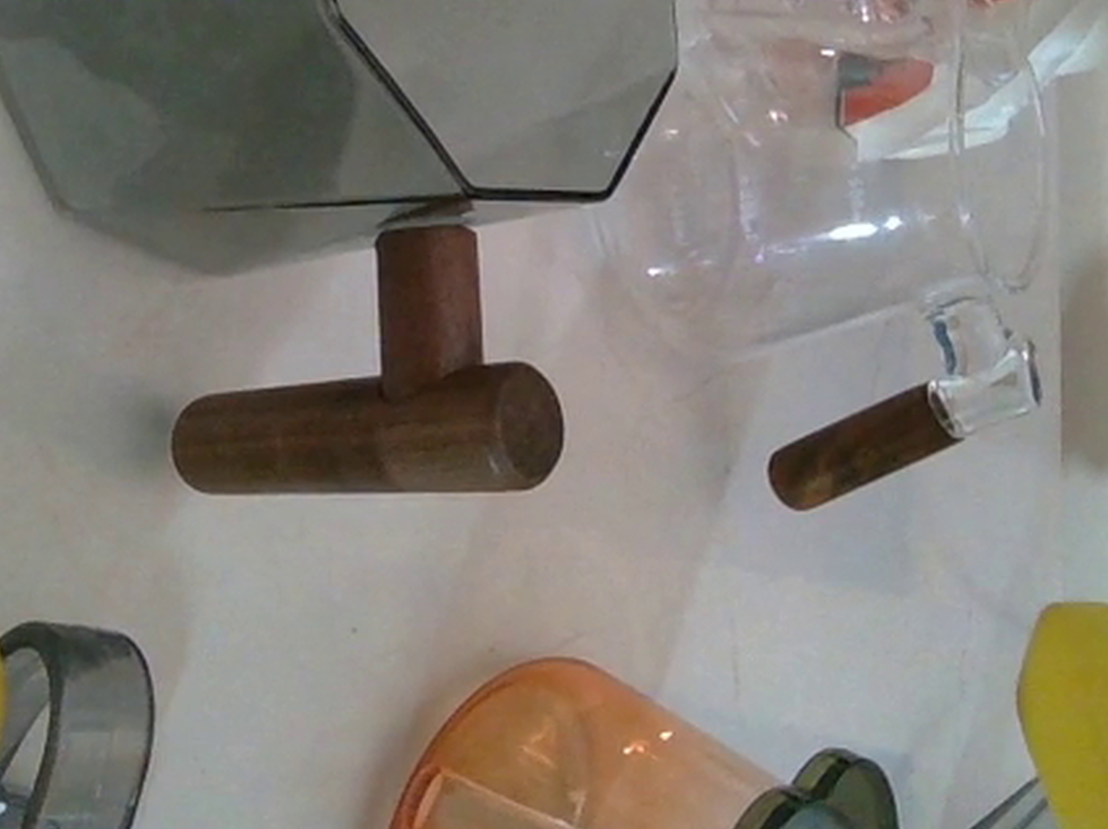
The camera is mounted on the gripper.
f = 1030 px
Is the wooden handle at (895, 431) small enough across to fit a 5.3 centimetres opening? Return a boolean. -> True
what length is the wooden handle at (895, 431)
I need it in centimetres. Answer in a sentence. -> In the real world, the longest dimension of the wooden handle at (895, 431) is about 5.9 centimetres.
